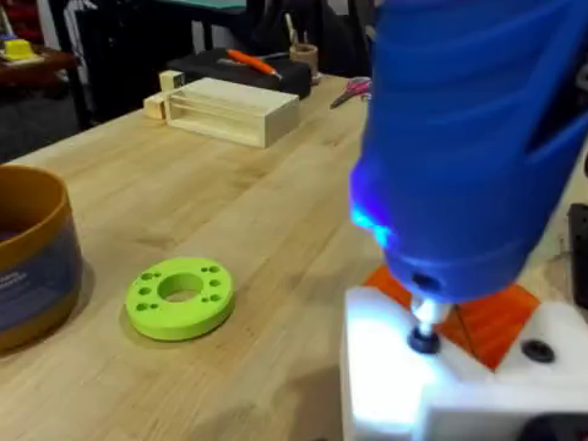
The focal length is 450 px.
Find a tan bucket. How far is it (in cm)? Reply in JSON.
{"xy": [10, 276], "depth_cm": 30.3}
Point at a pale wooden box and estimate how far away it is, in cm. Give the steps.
Position in the image: (230, 110)
Edges: (164, 99), (297, 125)
Apparent span = √((297 − 164)² + (125 − 99)²) = 136 px
Physical span ≈ 21.6 cm
Distance = focal length × physical span / apparent span = 450 × 21.6 / 136 = 71.5 cm
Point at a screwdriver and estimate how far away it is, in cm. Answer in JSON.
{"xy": [475, 135], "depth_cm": 9.4}
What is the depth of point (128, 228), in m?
0.480
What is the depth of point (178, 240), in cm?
46.8
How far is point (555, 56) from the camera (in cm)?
8.5
